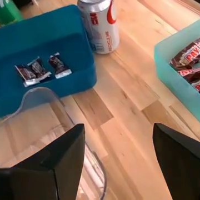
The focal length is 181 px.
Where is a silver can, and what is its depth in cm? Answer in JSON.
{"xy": [98, 25], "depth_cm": 31.6}
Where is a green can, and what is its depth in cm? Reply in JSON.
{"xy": [1, 8], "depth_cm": 41.4}
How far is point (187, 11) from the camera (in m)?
0.410
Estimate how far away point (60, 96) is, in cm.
35.3
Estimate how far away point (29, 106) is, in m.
0.352
